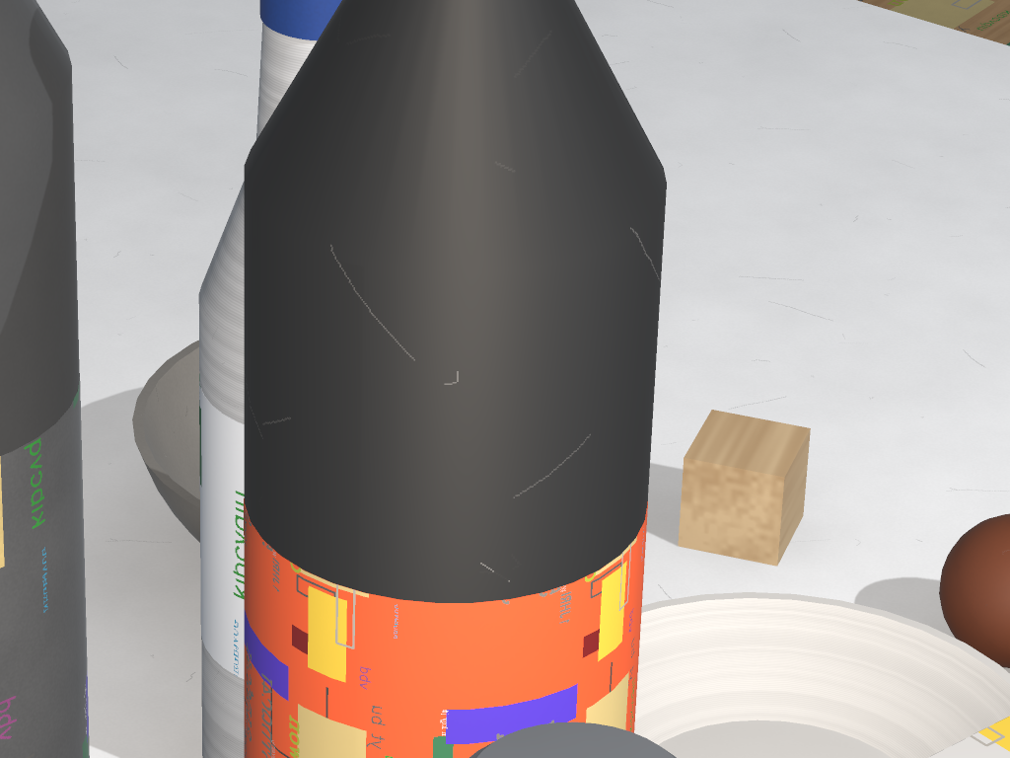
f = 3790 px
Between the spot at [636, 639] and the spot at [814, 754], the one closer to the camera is the spot at [636, 639].
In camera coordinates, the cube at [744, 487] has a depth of 42.9 in.
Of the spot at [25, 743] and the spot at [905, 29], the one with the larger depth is the spot at [905, 29].
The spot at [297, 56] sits 35.2 in from the camera.
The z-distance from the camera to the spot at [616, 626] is 32.1 in.
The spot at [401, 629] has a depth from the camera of 31.2 in.
